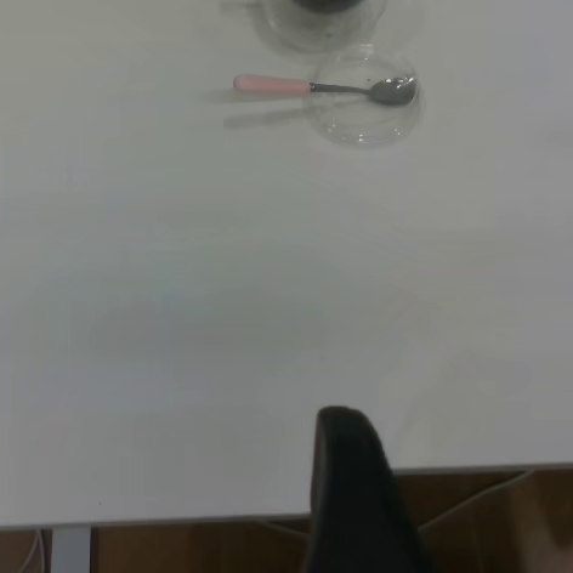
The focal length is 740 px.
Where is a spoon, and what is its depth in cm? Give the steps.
Location: (398, 90)
Opposite edges: (236, 89), (415, 91)
Size in the image = sqrt((415 - 236)^2 + (91 - 89)^2) = 179 px
Physical size ≈ 13.7 cm
Distance = focal length * physical size / size in the image = 740 * 13.7 / 179 = 56.6 cm
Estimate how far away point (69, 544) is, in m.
1.114
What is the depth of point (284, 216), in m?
0.530
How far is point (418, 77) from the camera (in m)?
0.578
